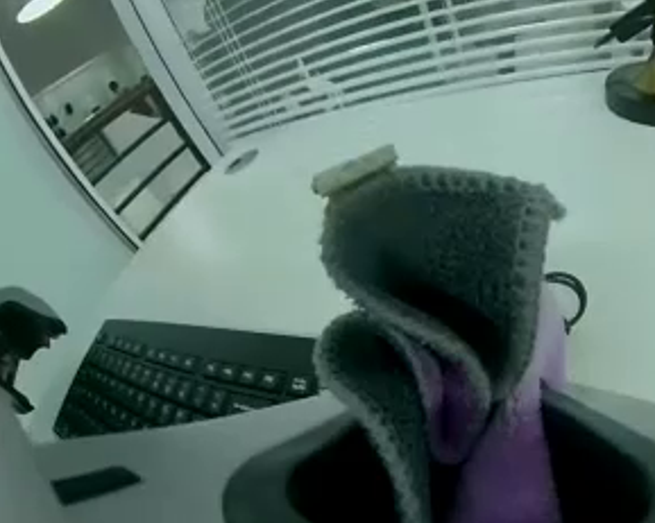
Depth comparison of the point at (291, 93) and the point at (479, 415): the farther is the point at (291, 93).
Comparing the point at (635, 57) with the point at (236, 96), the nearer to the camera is the point at (635, 57).
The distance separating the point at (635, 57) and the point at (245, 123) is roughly 0.693 m.
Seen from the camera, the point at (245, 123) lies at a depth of 0.685 m.
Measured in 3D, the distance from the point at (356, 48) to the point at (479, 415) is 0.533 m.
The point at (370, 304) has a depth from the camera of 0.073 m.
